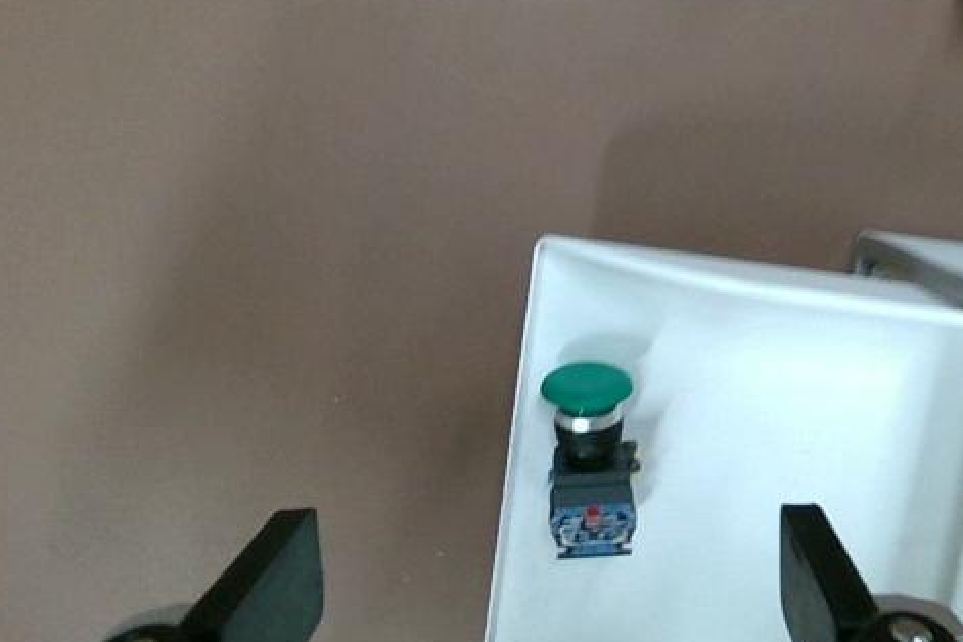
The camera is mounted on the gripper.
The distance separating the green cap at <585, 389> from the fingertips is 160 millimeters.
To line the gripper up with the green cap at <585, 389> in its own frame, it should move 6 millimeters to the right and 22 millimeters down.
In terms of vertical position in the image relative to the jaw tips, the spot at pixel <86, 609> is further down.
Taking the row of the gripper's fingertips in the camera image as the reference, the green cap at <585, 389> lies above it.
